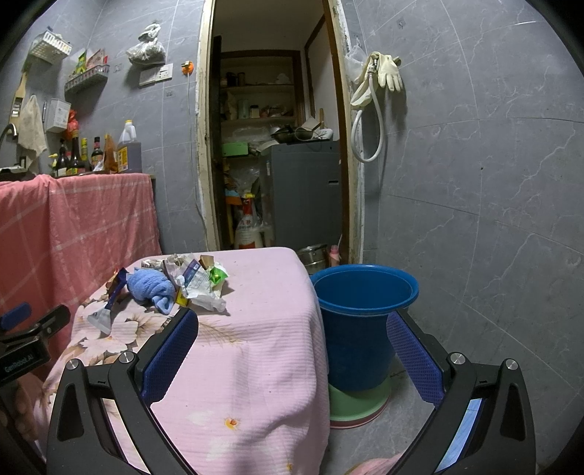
- The surface at x=265, y=50 is how far from the camera?
a: 30 in
b: 69 in
c: 46 in
- b
- Camera-to-surface at x=402, y=170 range?
a: 34 in
b: 230 in
c: 64 in
d: 121 in
- a
- Are the camera and the surface at x=332, y=264 more than 30 in apart?
a: No
b: Yes
- b
- Compared to the surface at x=281, y=367, how much farther from the lens is the surface at x=254, y=177?
a: 117 in
b: 72 in
- b
